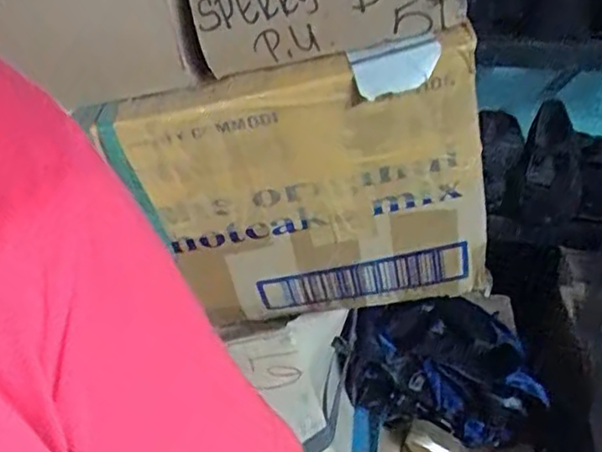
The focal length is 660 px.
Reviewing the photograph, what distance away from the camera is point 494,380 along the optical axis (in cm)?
55.8

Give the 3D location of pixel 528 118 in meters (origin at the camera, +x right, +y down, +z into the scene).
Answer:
(0.328, -0.154, 0.960)

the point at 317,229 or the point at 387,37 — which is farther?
the point at 317,229

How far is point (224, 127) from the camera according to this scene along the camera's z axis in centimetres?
42.5

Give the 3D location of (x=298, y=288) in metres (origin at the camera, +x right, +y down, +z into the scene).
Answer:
(-0.002, 0.048, 0.508)

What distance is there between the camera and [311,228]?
0.471 m

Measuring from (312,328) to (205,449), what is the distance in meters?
0.259

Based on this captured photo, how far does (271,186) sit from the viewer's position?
448 millimetres

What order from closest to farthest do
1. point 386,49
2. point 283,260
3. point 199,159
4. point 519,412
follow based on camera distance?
point 386,49
point 199,159
point 283,260
point 519,412

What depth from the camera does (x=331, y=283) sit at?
50.6cm

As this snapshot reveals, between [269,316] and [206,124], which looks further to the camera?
[269,316]

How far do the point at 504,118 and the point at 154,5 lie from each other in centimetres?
65.1

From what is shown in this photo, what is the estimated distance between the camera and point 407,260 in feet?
1.619

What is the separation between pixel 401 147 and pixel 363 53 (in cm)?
6.6

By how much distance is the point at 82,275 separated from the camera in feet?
0.612

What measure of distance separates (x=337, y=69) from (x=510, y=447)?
36.1 centimetres

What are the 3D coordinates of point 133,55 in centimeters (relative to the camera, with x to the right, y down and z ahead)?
(-11.2, -11.4, 44.1)

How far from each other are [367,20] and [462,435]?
0.370 meters

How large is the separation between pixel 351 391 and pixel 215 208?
0.240 metres

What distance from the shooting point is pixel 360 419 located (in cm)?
61.3

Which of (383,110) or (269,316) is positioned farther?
(269,316)

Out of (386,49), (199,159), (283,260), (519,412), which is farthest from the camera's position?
(519,412)

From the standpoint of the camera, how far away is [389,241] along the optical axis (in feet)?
1.561
